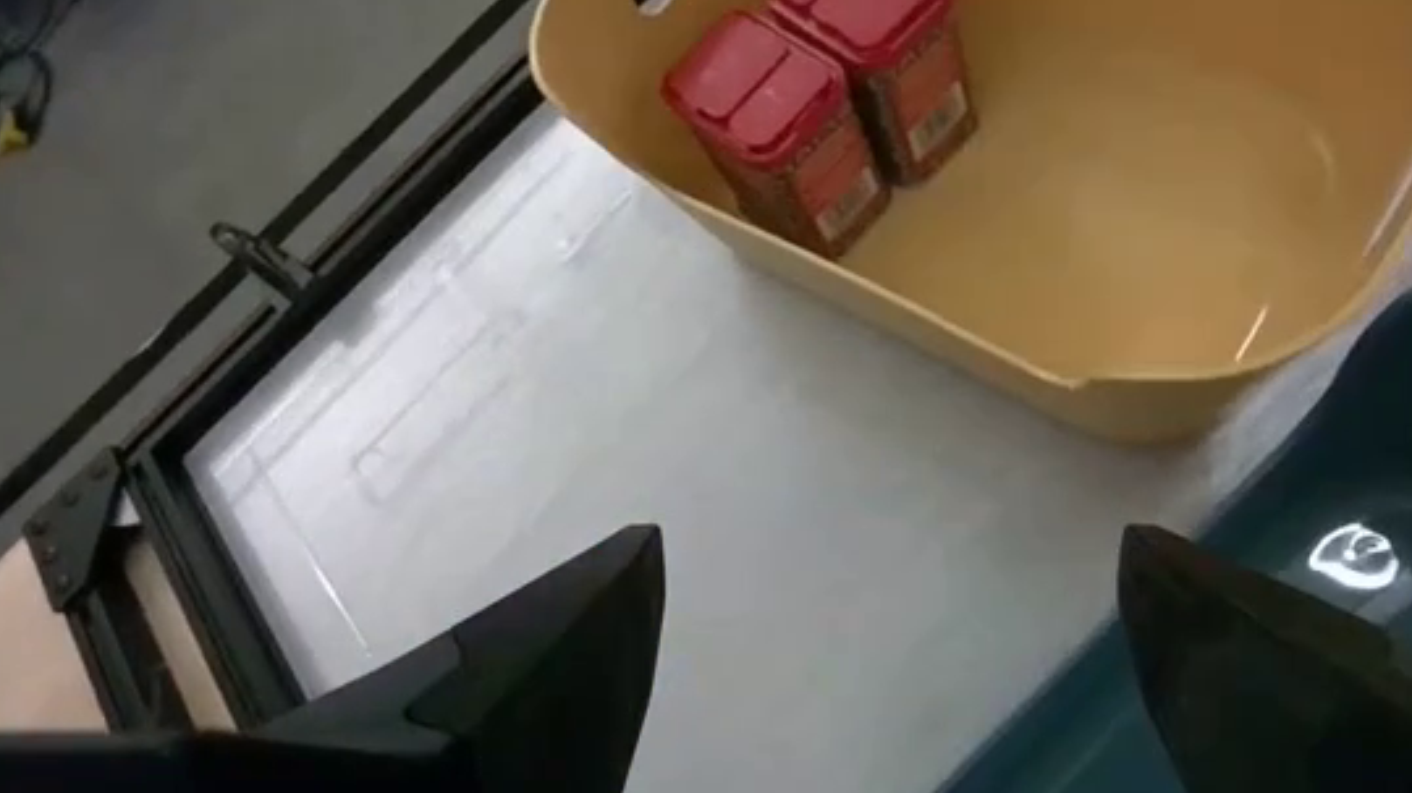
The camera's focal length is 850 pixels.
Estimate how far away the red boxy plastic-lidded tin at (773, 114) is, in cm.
33.0
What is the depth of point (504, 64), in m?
0.44
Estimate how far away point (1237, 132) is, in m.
0.34
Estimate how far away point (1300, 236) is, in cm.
31.8
